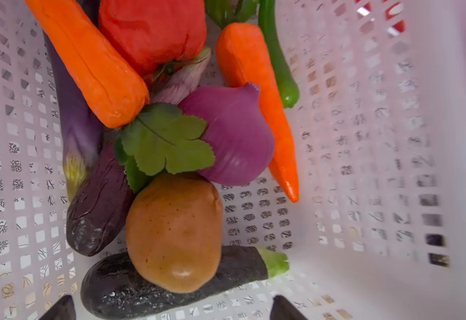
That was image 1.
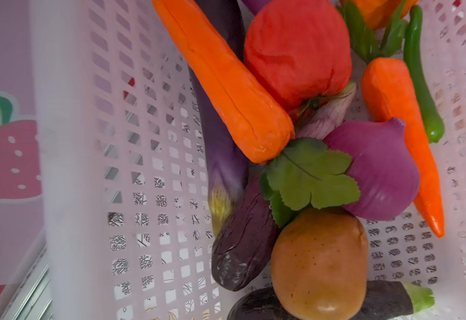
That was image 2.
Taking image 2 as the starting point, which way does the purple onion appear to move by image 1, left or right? Left
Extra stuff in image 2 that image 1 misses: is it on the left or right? Left
